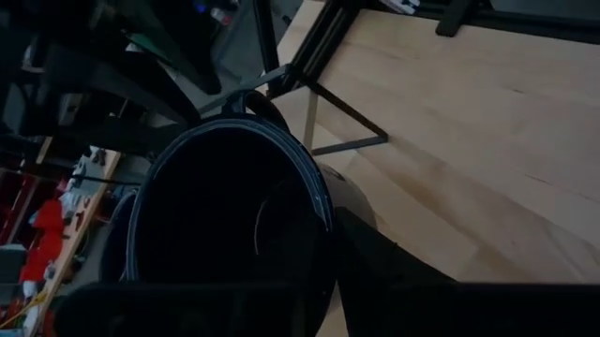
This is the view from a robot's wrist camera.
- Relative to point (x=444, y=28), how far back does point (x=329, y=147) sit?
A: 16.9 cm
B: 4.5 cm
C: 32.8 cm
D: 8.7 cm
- D
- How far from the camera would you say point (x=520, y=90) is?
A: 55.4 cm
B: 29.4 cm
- B
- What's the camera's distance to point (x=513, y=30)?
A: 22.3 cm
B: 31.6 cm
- B
